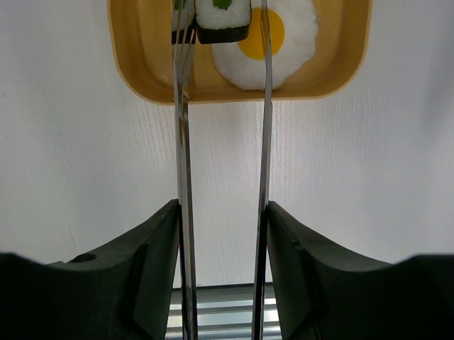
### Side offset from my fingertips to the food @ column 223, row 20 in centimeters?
left 0.3

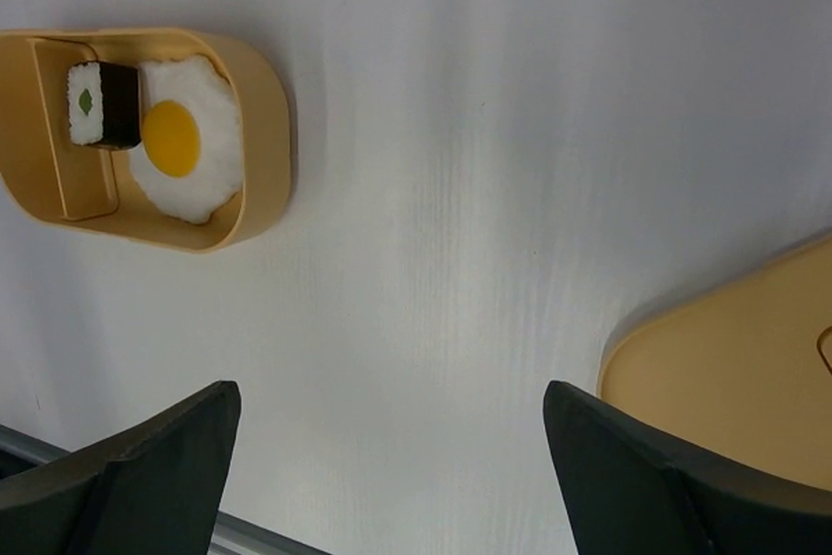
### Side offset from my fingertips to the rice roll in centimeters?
left 14.7

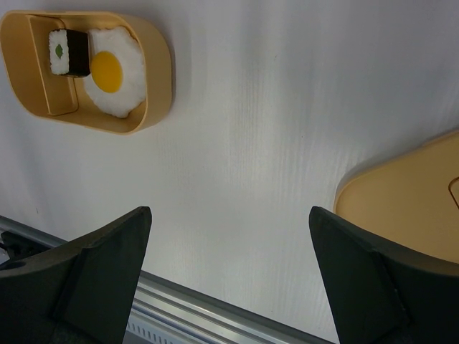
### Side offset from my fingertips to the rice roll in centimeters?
left 15.0

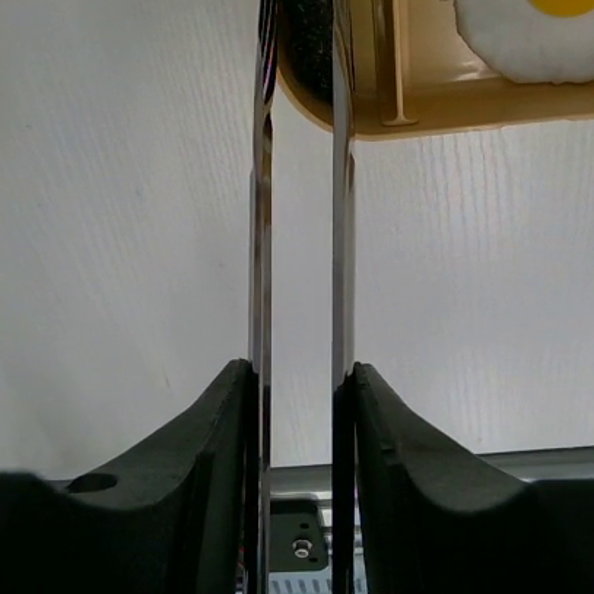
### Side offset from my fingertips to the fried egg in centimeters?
right 9.6

